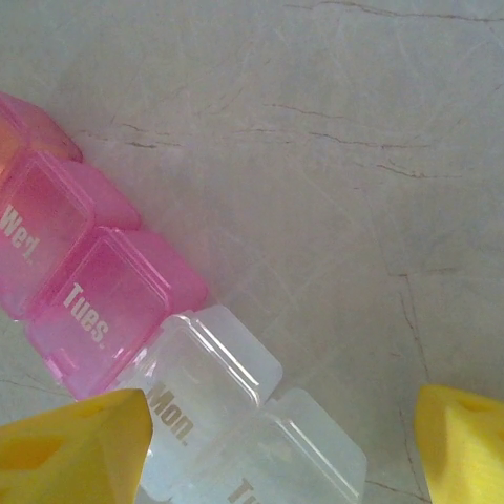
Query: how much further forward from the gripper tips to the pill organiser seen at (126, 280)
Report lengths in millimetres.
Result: Looks like 14 mm.
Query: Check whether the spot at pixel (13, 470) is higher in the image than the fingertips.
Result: No.
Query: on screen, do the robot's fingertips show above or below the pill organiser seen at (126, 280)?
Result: In the camera image, the robot's fingertips are below the pill organiser seen at (126, 280).
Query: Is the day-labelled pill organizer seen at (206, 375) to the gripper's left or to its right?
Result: Left, as far as I can tell.
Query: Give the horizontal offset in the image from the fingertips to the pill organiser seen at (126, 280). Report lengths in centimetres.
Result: Something like 3.5 cm left.
